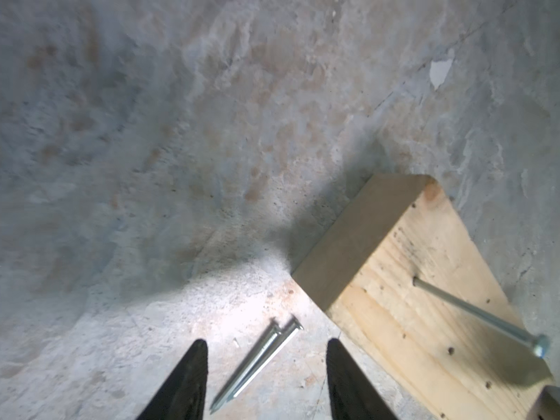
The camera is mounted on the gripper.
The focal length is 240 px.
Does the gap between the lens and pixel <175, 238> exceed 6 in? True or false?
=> false
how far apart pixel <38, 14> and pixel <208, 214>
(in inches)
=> 4 in
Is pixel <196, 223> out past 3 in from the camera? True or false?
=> true
